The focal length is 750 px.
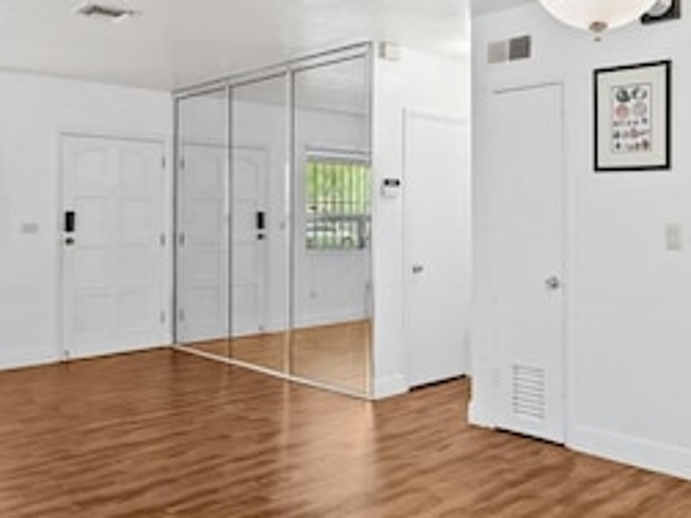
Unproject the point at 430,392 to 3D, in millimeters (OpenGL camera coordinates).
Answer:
(683, -986, -5641)

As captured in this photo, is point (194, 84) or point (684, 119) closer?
point (684, 119)

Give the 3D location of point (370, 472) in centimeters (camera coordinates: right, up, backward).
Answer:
(17, -109, -400)

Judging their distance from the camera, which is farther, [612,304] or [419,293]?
[419,293]

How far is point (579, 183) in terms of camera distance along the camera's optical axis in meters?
4.06

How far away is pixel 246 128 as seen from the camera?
7.38 metres

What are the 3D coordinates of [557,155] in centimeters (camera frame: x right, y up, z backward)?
(125, 60, -419)

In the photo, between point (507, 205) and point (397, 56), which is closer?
point (507, 205)

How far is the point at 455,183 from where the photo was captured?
231 inches

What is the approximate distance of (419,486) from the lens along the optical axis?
3.76m

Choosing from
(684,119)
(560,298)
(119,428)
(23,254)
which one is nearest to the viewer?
(684,119)

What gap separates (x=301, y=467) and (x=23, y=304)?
13.4ft

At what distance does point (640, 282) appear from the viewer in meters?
3.79

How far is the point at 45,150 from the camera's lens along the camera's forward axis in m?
7.29

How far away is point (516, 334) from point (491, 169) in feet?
3.40

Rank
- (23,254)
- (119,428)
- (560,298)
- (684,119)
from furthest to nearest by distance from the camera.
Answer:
(23,254)
(119,428)
(560,298)
(684,119)

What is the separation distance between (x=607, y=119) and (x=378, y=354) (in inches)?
97.2

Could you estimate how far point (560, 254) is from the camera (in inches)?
165

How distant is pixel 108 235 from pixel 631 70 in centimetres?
544

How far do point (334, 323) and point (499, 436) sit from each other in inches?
111

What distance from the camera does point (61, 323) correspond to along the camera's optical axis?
748 centimetres

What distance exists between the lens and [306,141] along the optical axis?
638 centimetres

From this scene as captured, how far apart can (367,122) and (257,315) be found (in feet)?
8.74
